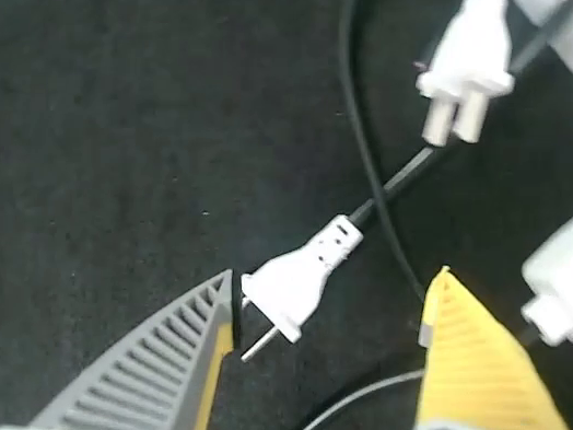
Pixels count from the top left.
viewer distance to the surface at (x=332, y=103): 15.3 cm
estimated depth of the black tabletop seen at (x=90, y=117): 15.4 cm
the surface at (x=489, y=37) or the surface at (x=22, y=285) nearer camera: The surface at (x=489, y=37)
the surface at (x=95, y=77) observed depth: 15.3 cm
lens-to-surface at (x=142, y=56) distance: 15.3 cm
